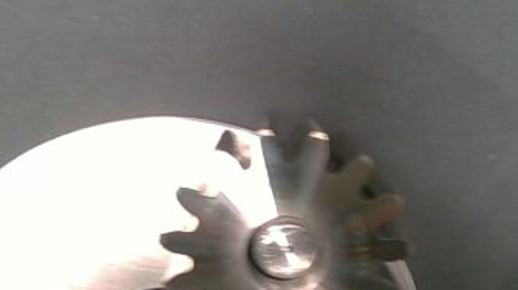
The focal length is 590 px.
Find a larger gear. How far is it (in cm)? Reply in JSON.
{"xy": [283, 249], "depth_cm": 11.5}
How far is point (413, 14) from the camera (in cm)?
14.0
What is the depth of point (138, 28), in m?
0.138
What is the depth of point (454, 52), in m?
0.143
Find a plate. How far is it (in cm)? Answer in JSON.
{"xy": [55, 219], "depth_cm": 14.3}
